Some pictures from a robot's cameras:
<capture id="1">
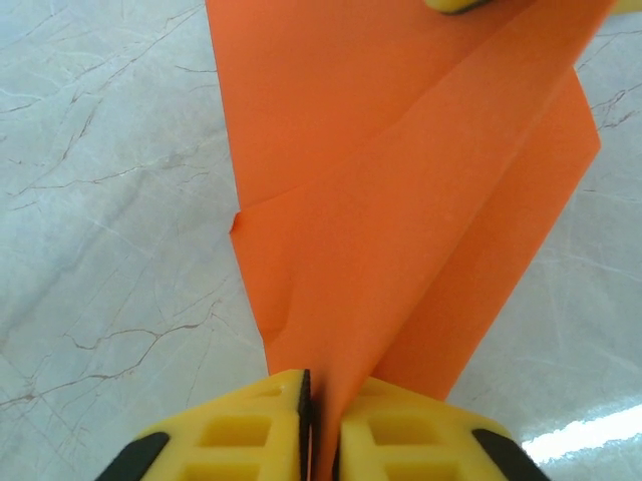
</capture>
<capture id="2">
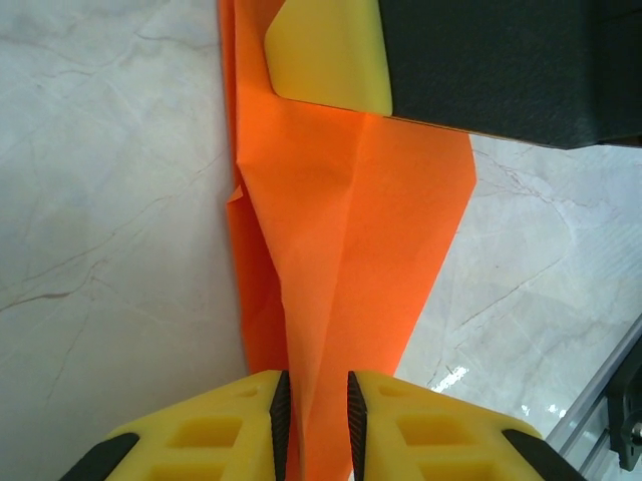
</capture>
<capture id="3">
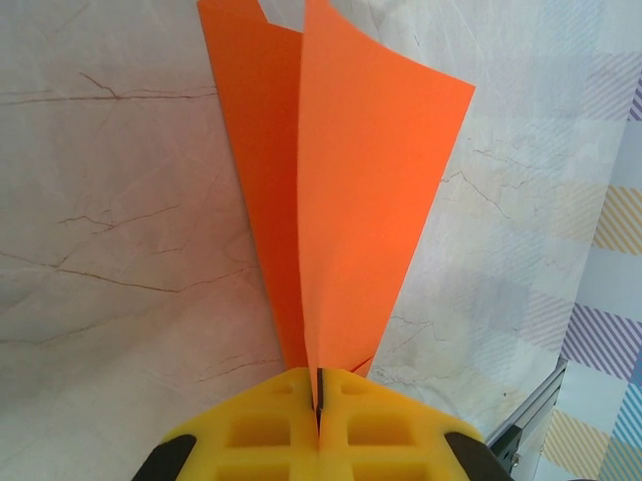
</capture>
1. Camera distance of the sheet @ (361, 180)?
14.6 centimetres from the camera.
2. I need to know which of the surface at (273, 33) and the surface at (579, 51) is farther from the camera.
That would be the surface at (579, 51).
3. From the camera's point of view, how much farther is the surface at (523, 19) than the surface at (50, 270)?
by 12.9 centimetres
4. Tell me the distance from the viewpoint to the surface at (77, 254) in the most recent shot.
8.8 centimetres.
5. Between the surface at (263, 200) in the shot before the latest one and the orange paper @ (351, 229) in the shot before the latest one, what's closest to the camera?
It's the surface at (263, 200) in the shot before the latest one.
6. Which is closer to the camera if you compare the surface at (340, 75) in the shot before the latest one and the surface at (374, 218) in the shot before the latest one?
The surface at (340, 75) in the shot before the latest one, I think.
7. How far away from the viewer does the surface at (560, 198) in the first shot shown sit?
About 10.0 centimetres from the camera.
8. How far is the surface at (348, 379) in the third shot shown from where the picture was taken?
Depth: 8.2 centimetres.
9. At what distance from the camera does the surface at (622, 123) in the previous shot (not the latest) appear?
Somewhere near 6.9 centimetres.
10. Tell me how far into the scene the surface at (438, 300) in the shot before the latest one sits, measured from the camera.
About 14.9 centimetres from the camera.
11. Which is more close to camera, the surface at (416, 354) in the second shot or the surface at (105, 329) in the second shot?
That's the surface at (105, 329) in the second shot.
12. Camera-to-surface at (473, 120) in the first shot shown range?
The surface at (473, 120) in the first shot shown sits about 10.2 centimetres away.
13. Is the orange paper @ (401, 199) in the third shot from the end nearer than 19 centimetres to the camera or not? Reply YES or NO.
YES.
